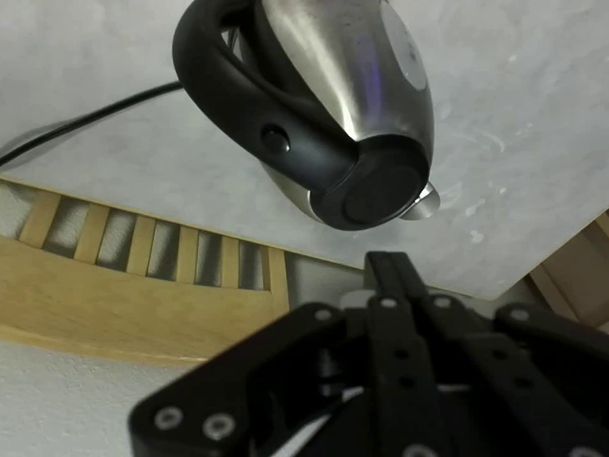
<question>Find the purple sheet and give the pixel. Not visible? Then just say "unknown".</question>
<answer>unknown</answer>
